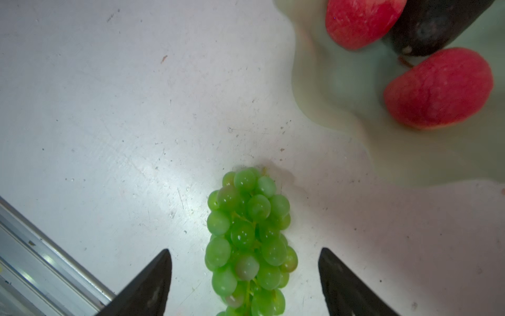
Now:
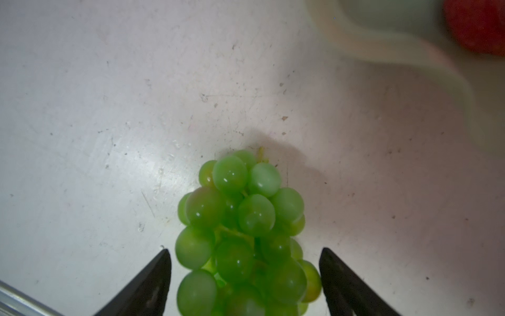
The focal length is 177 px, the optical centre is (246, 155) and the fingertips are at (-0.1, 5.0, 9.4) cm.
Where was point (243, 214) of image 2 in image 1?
[250, 206]
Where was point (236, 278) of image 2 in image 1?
[242, 246]
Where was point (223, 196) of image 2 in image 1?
[239, 194]
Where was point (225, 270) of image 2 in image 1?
[236, 240]
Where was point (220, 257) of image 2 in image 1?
[233, 232]
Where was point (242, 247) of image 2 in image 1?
[248, 227]
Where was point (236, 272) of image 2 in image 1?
[243, 242]
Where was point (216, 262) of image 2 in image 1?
[231, 234]
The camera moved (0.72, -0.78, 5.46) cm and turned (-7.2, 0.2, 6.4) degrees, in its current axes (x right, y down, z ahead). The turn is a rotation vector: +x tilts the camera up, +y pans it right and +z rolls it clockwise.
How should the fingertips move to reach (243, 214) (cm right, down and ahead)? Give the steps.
Same point in image 1: (250, 206)
Lens distortion: small
Corrected for the turn = (250, 206) rotated by (7.2, -0.2, -6.4) degrees = (254, 182)
Disparity in y = 182 - 214 = -32 px
Pixels from centre = 182 - 155 = 27 px
Depth = (focal length * move down - pixels from centre * move ahead) / disparity = (177 * (-0.78) - 27 * 5.46) / (-32) = (-138.06 - 147.42) / (-32) = -285.48 / (-32) = 8.9 cm
Right of the camera ≈ -0.1 cm
Down from the camera ≈ 2.8 cm
From the fingertips = (right, down, depth) - fingertips = (-0.1, 2.8, 8.9) - (-0.1, 5.0, 9.4) = (0.0, -2.2, -0.5) cm
Between the fingers? no
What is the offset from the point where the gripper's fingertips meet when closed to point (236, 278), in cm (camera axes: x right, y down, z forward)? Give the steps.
Same point in image 1: (242, 246)
Lens distortion: small
Corrected for the turn = (242, 246) rotated by (7.2, -0.2, -6.4) degrees = (250, 219)
Disparity in y = 219 - 278 = -59 px
Pixels from centre = 219 - 155 = 64 px
Depth = (focal length * move down - pixels from centre * move ahead) / disparity = (177 * (-0.78) - 64 * 5.46) / (-59) = (-138.06 - 349.44) / (-59) = -487.5 / (-59) = 8.3 cm
Right of the camera ≈ -0.4 cm
Down from the camera ≈ 5.4 cm
From the fingertips = (right, down, depth) - fingertips = (-0.4, 5.4, 8.3) - (-0.1, 5.0, 9.4) = (-0.3, 0.4, -1.1) cm
Between the fingers? yes
